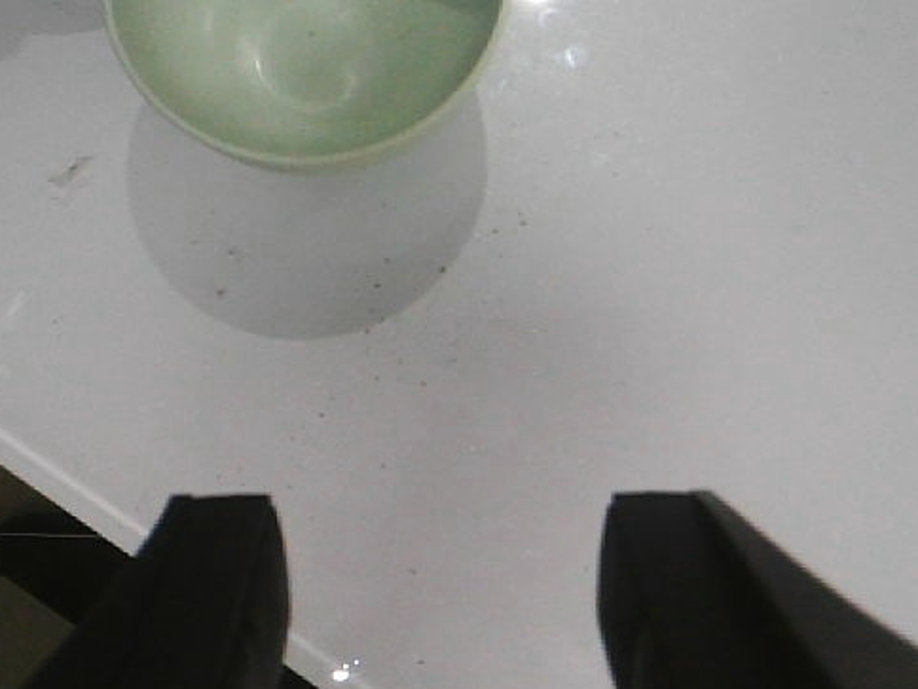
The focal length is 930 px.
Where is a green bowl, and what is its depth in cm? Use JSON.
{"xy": [302, 19], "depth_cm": 35.4}
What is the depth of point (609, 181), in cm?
35.4
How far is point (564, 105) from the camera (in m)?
0.361
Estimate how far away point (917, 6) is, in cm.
36.7
